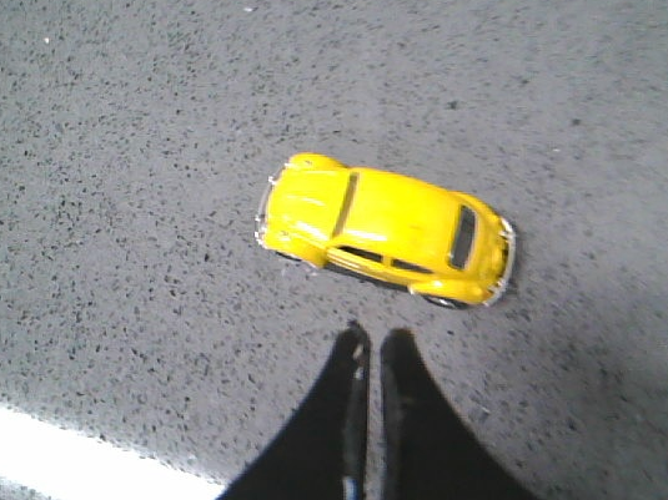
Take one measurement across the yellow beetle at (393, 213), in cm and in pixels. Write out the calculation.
Physical size: about 4.6 cm
Endpoints: (373, 278), (405, 175)
Size in the image = sqrt((405 - 373)^2 + (278 - 175)^2) = 108 px
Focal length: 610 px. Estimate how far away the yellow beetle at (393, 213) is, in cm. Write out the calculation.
Distance from the camera = focal length * physical size / size in the image = 610 * 4.6 / 108 = 26.0 cm
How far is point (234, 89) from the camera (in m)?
0.307
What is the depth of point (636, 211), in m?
0.284
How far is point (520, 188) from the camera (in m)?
0.289
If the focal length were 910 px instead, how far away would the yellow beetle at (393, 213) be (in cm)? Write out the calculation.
Distance from the camera = focal length * physical size / size in the image = 910 * 4.6 / 108 = 38.8 cm
